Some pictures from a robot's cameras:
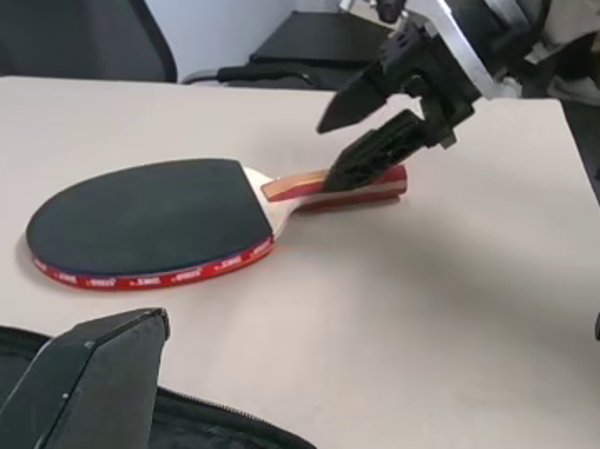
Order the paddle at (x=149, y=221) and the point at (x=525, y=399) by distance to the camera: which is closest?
point at (x=525, y=399)
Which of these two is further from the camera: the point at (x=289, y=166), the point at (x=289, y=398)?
point at (x=289, y=166)
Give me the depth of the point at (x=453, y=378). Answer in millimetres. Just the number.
306
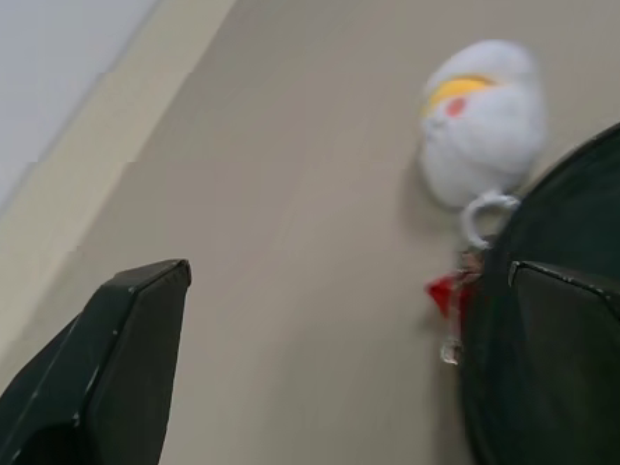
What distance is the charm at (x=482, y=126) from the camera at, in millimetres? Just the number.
216
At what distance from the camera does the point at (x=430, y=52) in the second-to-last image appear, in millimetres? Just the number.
365
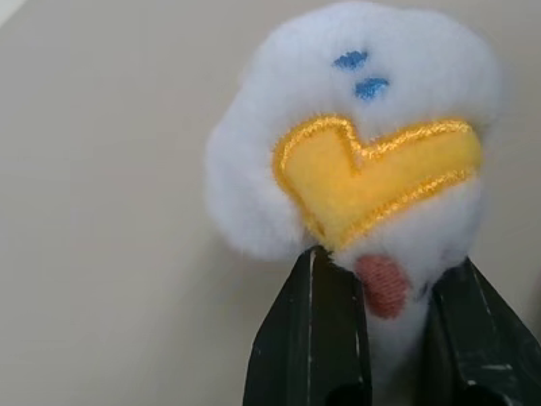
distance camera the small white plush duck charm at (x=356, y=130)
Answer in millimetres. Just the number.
76
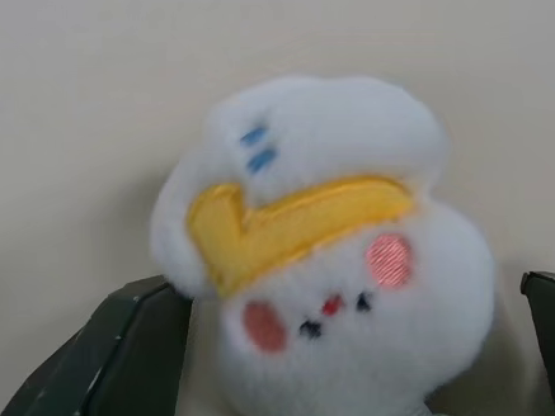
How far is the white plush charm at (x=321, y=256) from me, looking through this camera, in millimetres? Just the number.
84
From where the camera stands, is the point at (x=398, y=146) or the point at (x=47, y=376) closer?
point at (x=47, y=376)
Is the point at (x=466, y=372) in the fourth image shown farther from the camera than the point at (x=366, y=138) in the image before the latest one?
Yes.
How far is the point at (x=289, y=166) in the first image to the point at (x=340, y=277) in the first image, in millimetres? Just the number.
155
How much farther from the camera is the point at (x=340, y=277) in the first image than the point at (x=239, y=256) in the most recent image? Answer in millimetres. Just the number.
293
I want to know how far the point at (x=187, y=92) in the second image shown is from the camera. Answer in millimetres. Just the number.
458
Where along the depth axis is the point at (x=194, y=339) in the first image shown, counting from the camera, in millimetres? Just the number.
338
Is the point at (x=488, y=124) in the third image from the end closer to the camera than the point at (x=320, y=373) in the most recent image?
No.
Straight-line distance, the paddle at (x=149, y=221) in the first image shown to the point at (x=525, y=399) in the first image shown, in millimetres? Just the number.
260
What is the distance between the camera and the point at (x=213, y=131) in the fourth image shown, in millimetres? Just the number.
98
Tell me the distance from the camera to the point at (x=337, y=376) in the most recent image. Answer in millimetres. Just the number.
83
